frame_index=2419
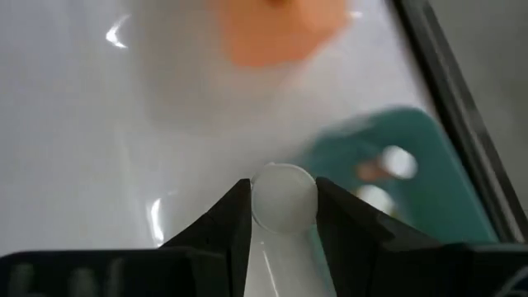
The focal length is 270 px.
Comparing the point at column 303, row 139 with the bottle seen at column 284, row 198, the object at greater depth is the point at column 303, row 139.
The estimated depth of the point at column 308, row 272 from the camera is 0.259 meters.
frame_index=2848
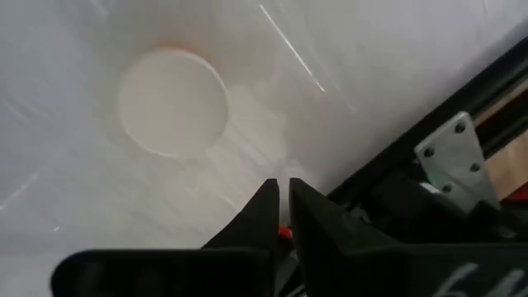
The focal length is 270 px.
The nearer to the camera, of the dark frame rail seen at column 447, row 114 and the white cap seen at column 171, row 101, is the white cap.
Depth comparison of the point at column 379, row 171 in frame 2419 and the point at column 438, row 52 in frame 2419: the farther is the point at column 438, row 52 in frame 2419.
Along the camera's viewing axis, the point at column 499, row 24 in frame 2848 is 0.199 meters out.
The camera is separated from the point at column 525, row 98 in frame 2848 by 0.230 meters.
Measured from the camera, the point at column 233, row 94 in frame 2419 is 0.296 meters away.
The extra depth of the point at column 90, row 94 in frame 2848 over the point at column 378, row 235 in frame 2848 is 0.096 meters.
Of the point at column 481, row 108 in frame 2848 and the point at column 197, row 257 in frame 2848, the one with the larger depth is the point at column 481, row 108 in frame 2848.
